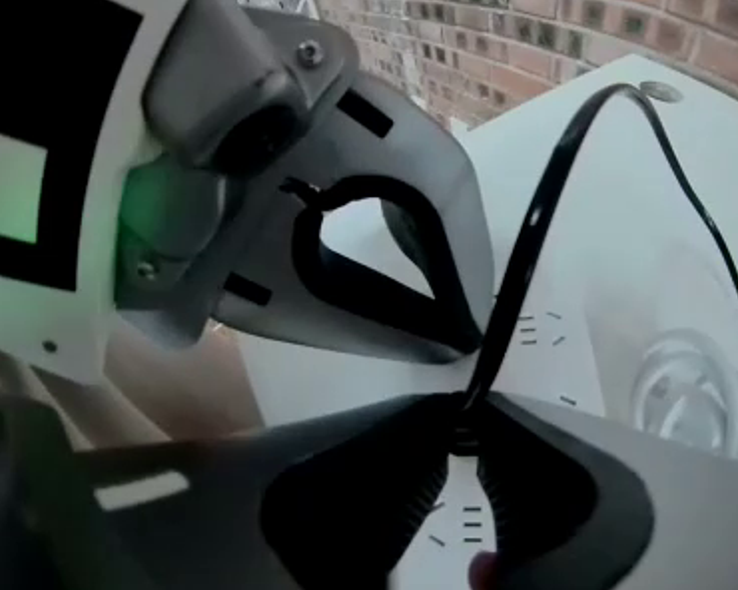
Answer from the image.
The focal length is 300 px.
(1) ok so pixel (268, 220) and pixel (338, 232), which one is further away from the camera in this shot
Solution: Pixel (338, 232)
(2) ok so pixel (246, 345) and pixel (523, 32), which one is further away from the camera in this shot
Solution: Pixel (523, 32)
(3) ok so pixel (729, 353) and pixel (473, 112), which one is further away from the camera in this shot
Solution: Pixel (473, 112)
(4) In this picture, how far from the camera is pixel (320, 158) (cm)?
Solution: 9.7 cm
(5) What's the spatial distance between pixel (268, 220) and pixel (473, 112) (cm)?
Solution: 83.8 cm
